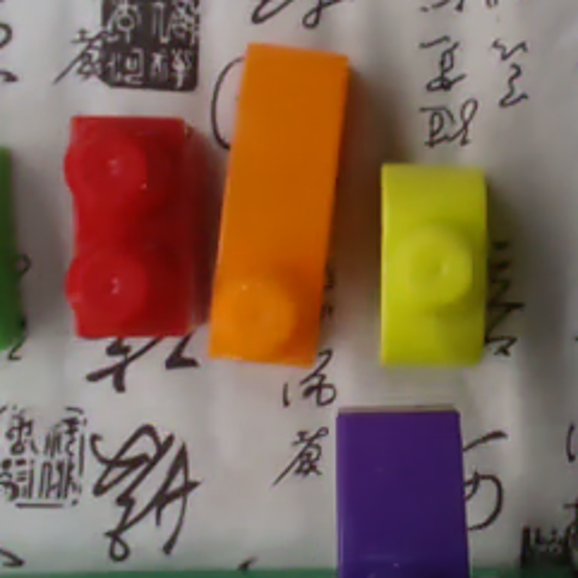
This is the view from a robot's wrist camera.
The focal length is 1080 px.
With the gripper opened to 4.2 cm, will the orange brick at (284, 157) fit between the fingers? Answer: Yep.
